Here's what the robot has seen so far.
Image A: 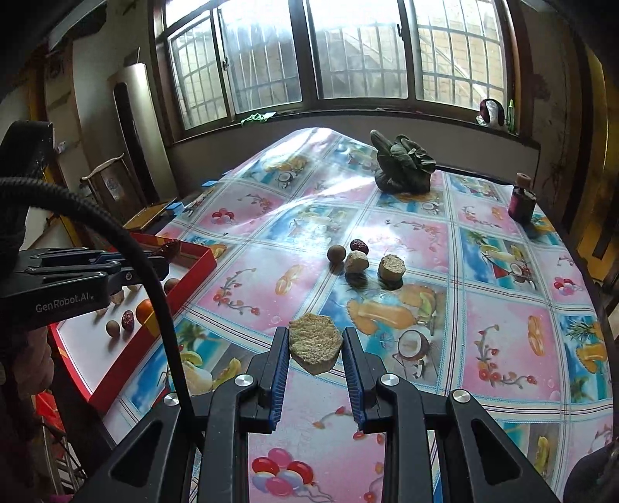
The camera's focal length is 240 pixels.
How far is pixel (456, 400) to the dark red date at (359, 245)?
24.5 centimeters
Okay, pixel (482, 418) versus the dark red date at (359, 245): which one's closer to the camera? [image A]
pixel (482, 418)
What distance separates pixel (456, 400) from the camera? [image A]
6.0 centimeters
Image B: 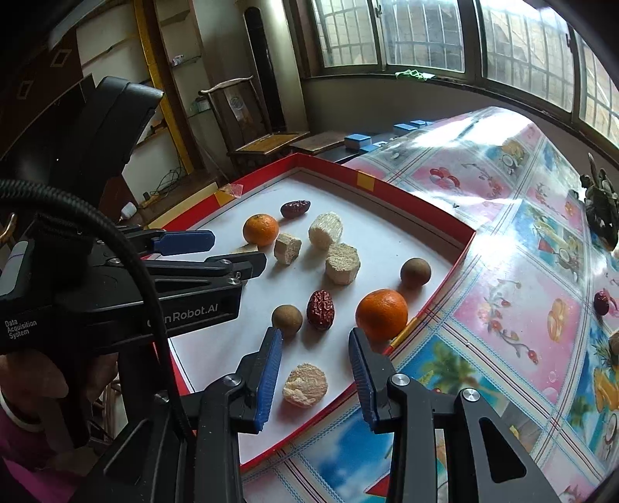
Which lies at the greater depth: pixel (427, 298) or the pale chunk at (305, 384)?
pixel (427, 298)
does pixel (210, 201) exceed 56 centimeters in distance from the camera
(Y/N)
N
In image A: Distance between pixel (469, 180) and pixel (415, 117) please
76.0 centimeters
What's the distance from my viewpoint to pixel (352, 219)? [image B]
24.2 centimeters
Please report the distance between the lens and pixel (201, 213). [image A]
43.0 centimeters
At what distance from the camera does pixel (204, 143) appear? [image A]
150.5 centimeters
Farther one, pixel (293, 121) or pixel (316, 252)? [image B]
pixel (293, 121)
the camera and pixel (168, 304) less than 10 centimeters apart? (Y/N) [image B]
Y
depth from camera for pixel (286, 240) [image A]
35.0 centimeters
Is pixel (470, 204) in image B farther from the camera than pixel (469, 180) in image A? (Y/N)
N
